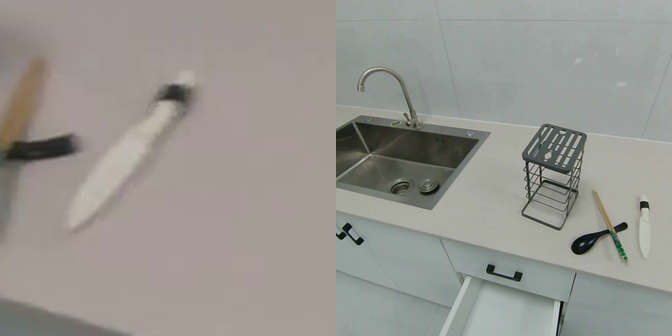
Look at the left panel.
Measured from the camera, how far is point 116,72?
0.645 metres

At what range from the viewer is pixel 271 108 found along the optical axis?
2.014ft

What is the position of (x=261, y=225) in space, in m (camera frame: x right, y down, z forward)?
(0.066, 0.041, 0.492)

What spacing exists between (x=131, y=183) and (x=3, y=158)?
3.90 inches

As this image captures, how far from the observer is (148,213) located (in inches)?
19.37

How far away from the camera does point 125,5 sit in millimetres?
731

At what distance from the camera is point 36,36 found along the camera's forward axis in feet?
2.257

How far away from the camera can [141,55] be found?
0.669 m

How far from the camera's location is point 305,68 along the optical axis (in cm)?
65.2

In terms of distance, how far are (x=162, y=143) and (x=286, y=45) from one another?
0.198m

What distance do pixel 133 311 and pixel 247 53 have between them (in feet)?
1.095

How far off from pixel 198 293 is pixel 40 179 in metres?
0.154

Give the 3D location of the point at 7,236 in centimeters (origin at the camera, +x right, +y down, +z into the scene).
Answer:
(-10.8, 4.6, 46.2)

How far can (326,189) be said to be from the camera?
0.530 m

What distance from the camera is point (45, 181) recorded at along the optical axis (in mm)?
510

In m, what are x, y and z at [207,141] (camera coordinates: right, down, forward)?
(0.032, -0.022, 0.570)

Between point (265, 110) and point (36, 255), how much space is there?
0.852 feet

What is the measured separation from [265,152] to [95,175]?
0.477ft
